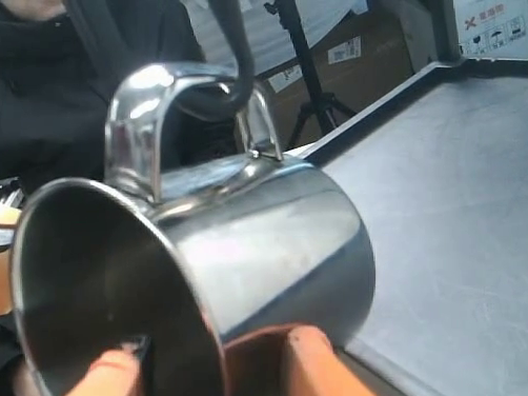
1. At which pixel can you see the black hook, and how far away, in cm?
(x=241, y=53), 12.2 centimeters
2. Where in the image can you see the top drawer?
I can't spot any top drawer.
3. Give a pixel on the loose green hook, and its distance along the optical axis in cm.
This image doesn't seem to have a loose green hook in it.
